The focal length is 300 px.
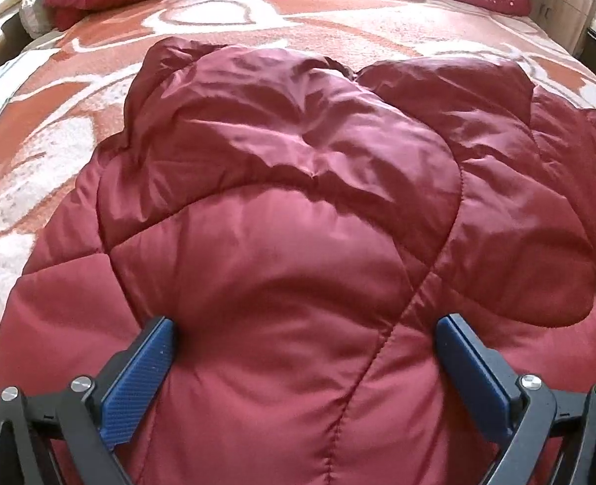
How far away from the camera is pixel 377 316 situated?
99 mm

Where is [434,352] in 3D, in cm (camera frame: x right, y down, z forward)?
(4.9, 4.0, 9.7)

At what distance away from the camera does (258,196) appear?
0.117 m

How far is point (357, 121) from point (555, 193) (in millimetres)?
102

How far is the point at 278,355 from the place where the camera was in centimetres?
9.5

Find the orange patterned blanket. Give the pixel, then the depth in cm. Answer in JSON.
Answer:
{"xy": [50, 163], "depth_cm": 26.7}

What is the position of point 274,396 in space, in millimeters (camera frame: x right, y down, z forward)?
(-8, 50, 89)

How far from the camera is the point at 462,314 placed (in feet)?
0.329

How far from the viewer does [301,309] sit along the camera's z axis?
0.099 meters

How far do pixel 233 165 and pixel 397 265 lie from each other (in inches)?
2.93

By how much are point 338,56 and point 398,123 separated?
0.963ft

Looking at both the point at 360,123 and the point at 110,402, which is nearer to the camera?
the point at 110,402

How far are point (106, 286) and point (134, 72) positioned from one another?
405 mm

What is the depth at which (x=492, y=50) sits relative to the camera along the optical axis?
1.410 feet

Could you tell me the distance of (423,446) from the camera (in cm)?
7.8

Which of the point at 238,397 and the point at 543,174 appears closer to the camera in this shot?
the point at 238,397

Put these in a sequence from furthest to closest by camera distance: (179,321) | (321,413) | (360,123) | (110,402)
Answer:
(360,123)
(179,321)
(321,413)
(110,402)

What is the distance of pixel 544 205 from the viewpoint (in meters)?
0.098
